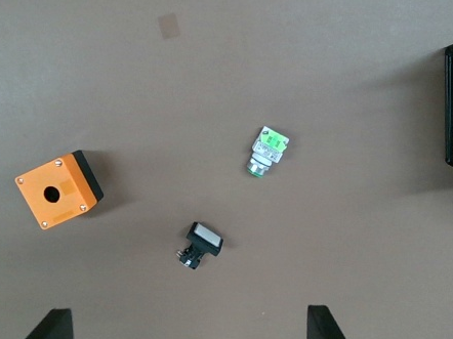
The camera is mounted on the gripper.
For alignment with the orange box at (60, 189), would you move the gripper left or right?
left
Am I, at my fingertips, closer than 11 in to the white-green part without red cap? True or false?
false
How far forward of the tool tip is the orange box, along the tool axis, in inches?
13.4 in
